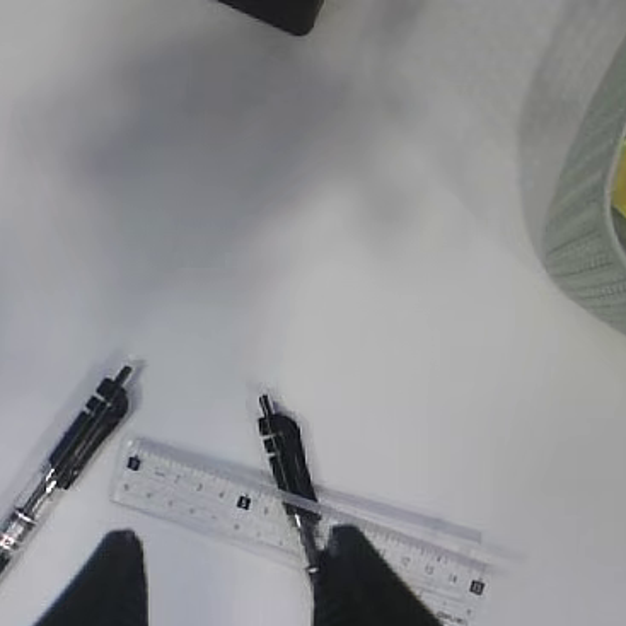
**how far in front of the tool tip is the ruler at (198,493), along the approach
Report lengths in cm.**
20.4

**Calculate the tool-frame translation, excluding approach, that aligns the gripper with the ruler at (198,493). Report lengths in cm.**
left by 0.9, then down by 12.0

